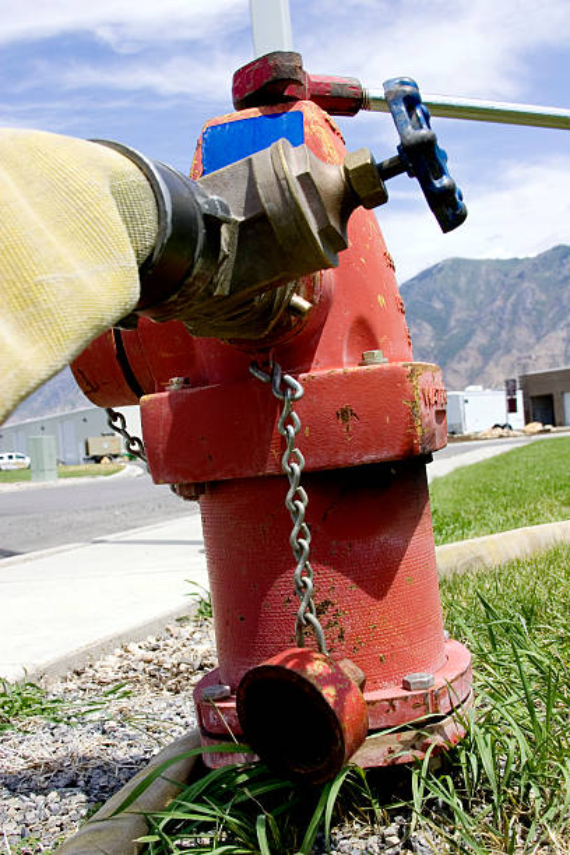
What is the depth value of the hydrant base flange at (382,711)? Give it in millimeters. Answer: About 1267 mm.
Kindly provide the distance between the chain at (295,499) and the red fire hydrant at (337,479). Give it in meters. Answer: My estimate is 0.047 m.
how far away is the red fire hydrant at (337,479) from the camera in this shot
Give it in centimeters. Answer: Close to 129.7 cm.
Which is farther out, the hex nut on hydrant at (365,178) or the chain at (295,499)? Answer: I think the chain.
